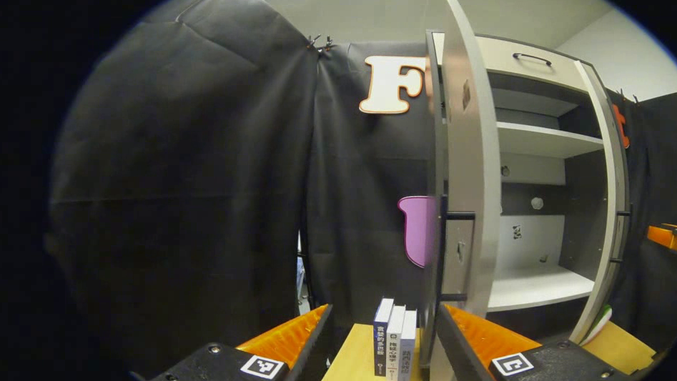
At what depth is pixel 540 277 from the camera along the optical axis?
0.421 metres

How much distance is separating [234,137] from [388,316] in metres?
0.619

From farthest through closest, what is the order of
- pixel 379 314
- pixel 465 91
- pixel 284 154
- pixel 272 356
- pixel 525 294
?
pixel 284 154
pixel 379 314
pixel 525 294
pixel 465 91
pixel 272 356

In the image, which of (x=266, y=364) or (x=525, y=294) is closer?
(x=266, y=364)

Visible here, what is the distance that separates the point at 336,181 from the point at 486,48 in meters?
0.664

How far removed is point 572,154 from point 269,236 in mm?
960

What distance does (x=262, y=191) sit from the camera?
57.7 cm

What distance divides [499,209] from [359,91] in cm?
77.5

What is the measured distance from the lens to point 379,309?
537 mm

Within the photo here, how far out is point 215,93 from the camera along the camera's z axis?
41.0 cm

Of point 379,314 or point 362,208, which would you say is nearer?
point 379,314

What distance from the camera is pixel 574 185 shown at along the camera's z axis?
1.431 ft

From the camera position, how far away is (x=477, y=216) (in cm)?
16.8

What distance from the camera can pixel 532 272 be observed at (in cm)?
47.3

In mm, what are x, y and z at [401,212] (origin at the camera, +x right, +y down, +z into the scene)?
(212, 85, 747)

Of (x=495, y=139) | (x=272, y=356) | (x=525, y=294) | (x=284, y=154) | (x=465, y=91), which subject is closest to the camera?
(x=272, y=356)

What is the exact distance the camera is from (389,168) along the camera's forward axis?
75.4 centimetres

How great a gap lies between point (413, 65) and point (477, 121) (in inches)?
29.15

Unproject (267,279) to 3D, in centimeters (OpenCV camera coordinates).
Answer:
(-20.5, 26.7, 56.7)

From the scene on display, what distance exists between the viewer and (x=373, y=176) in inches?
30.53

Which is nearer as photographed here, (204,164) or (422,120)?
(204,164)

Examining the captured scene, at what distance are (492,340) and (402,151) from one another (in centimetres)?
72.7

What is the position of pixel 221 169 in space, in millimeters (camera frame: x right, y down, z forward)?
(-258, -57, 456)
